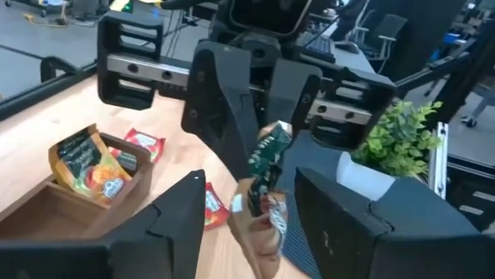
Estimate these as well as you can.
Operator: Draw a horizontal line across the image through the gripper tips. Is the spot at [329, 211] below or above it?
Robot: below
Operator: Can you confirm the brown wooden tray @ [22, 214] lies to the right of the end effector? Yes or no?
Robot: no
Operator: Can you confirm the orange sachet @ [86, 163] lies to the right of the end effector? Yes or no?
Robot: no
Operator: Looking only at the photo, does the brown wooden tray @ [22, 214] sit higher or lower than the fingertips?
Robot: lower
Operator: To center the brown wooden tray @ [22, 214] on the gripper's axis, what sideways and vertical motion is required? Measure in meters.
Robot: 0.200 meters to the left, 0.112 meters down
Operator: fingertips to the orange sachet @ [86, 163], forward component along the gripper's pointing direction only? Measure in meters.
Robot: 0.168 meters
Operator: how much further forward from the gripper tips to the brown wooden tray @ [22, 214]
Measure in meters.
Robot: 0.120 meters
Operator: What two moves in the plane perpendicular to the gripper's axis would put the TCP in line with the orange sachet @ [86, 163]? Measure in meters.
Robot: 0.156 meters to the left, 0.082 meters down
